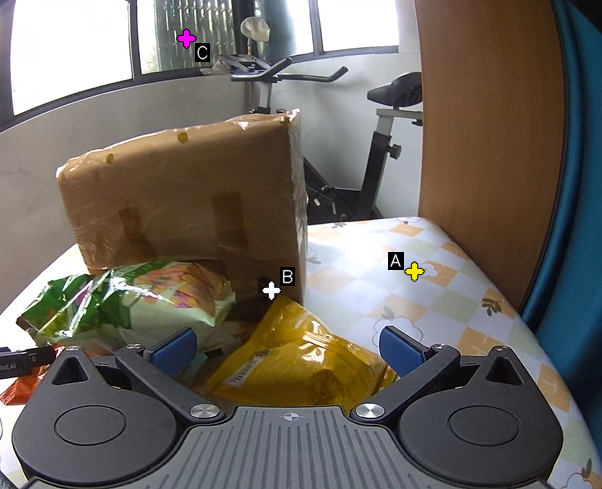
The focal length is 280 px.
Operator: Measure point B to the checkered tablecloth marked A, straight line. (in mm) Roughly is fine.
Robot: 219 millimeters.
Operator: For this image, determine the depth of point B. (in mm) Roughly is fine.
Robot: 307 millimeters.
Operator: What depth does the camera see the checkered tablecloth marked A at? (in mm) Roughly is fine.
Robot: 390 millimeters.
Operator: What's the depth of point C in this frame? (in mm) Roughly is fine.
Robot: 1223 millimeters.
